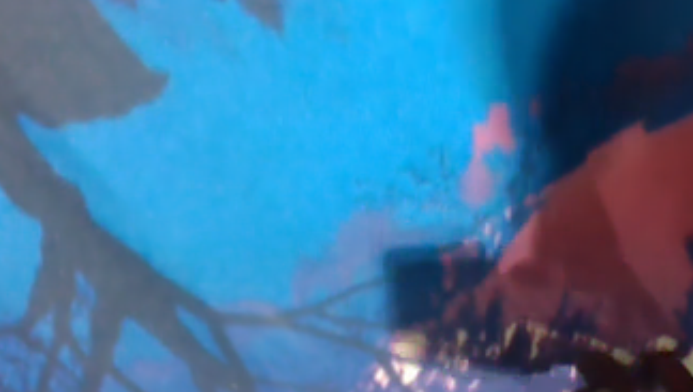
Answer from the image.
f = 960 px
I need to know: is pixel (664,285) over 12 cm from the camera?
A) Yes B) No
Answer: A)
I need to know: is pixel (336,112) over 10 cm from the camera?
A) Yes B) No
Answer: A)
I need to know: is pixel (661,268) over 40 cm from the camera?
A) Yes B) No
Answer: B)
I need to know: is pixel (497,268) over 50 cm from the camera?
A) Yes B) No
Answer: B)
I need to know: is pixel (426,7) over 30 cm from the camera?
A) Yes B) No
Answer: B)
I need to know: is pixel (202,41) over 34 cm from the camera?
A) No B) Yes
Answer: A)
